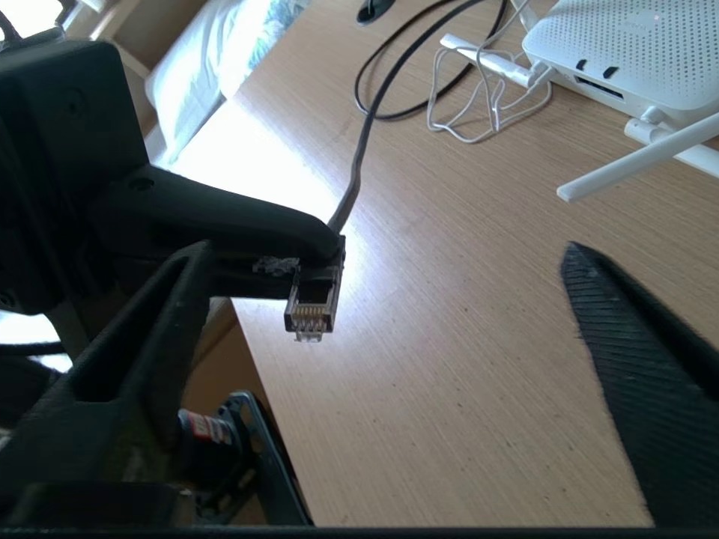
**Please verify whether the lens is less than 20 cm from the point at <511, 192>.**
No

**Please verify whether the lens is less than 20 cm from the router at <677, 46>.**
No

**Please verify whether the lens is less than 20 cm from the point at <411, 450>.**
No

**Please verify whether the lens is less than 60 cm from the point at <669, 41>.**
Yes

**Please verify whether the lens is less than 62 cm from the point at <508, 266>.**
Yes

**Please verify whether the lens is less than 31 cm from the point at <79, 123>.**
Yes

